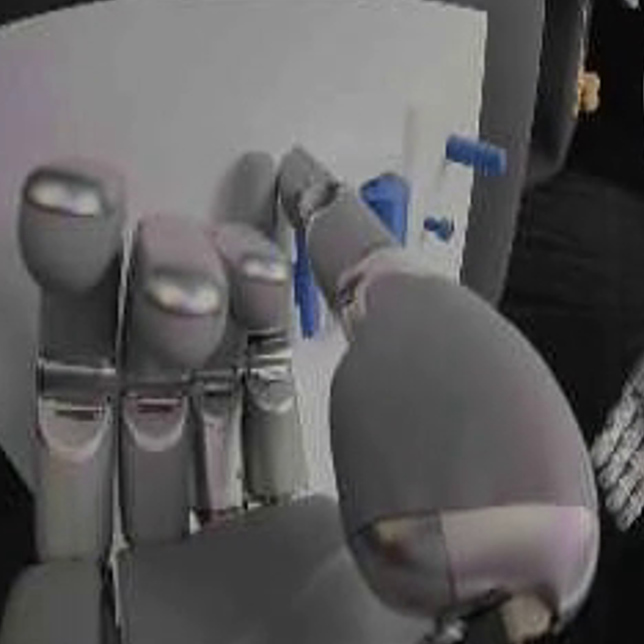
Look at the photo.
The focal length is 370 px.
The actual distance between the spot at (521,141) and the spot at (485,207) is close to 20.4 centimeters.
Between the spot at (532,50) and the spot at (331,152), the distance is 54.2 centimeters.
The camera sees the spot at (331,152) at a depth of 16.3 centimeters.
The estimated depth of the spot at (485,207) from the camera is 44.2 centimeters.
